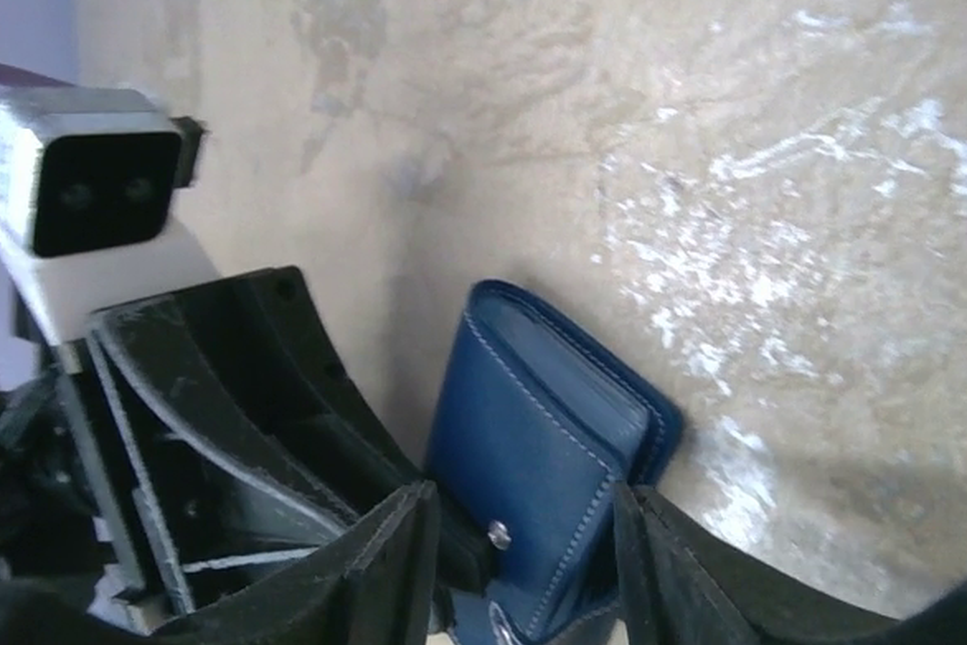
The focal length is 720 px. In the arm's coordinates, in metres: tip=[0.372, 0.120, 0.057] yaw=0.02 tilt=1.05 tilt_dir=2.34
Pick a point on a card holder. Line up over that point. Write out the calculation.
Card holder: pixel (555, 428)
Where the gripper would land: (622, 441)
Offset right in the picture ~ -0.019 m
Offset up in the picture ~ 0.000 m
Picture right, in the arm's axes = (cos(yaw), sin(yaw)) = (cos(0.02), sin(0.02)) = (1.000, 0.020)
Picture up, in the arm's axes = (-sin(yaw), cos(yaw)) = (-0.020, 1.000)
Move = offset right * picture right + offset up * picture up = -0.019 * (1.000, 0.020) + 0.000 * (-0.020, 1.000) = (-0.019, 0.000) m
Target = tip + move = (0.372, 0.120) + (-0.019, 0.000) = (0.353, 0.120) m
Length of the move = sqrt((-0.019)**2 + 0.000**2) = 0.019 m
Lined up before moving (within 0.02 m)? 0.019 < 0.02, so yes
